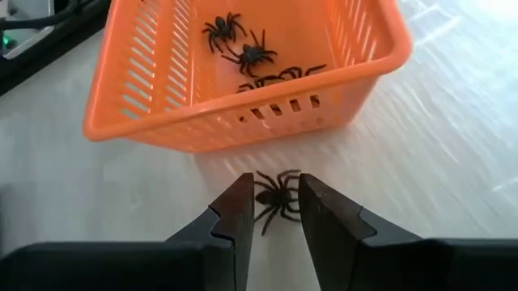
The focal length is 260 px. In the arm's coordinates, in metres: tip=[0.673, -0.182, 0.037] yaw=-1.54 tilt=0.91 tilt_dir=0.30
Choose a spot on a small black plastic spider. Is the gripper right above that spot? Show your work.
Small black plastic spider: at (278, 196)
Spot straight below the gripper: (290, 200)
Offset right in the picture ≈ -0.006 m
Offset up in the picture ≈ 0.002 m
Picture right, in the arm's axes = (cos(yaw), sin(yaw)) = (cos(-1.54), sin(-1.54)) = (0.031, -1.000)
Picture up, in the arm's axes = (-sin(yaw), cos(yaw)) = (1.000, 0.031)
Move = offset right × picture right + offset up × picture up = -0.006 × (0.031, -1.000) + 0.002 × (1.000, 0.031) = (0.002, 0.006) m
Target = tip + move = (0.673, -0.182) + (0.002, 0.006) = (0.675, -0.176) m
Length of the move = √(0.002² + 0.006²) = 0.006 m
Lined up (within 0.02 m)? 0.006 < 0.02, so yes
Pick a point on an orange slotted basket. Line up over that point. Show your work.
Orange slotted basket: at (242, 121)
Spot straight below the gripper: (290, 200)
Offset right in the picture ≈ -0.008 m
Offset up in the picture ≈ 0.020 m
Picture right, in the arm's axes = (cos(yaw), sin(yaw)) = (cos(-1.54), sin(-1.54)) = (0.031, -1.000)
Picture up, in the arm's axes = (-sin(yaw), cos(yaw)) = (1.000, 0.031)
Move = offset right × picture right + offset up × picture up = -0.008 × (0.031, -1.000) + 0.020 × (1.000, 0.031) = (0.020, 0.009) m
Target = tip + move = (0.673, -0.182) + (0.020, 0.009) = (0.693, -0.173) m
Length of the move = √(0.020² + 0.009²) = 0.022 m
Lined up already (within 0.02 m)? 0.022 ≥ 0.02, so no
